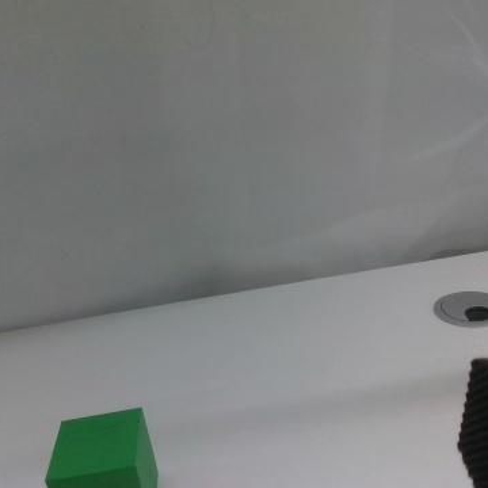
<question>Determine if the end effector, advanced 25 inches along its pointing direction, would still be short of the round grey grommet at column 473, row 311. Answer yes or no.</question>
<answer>No</answer>
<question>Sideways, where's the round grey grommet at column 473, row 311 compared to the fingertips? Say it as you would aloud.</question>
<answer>Right by nine inches</answer>
